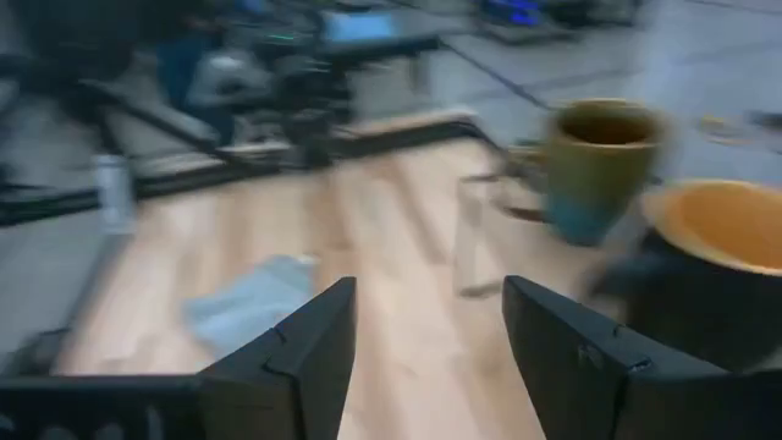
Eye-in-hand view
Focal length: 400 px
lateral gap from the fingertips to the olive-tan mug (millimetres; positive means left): -146
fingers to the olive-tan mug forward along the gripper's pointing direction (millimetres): 202
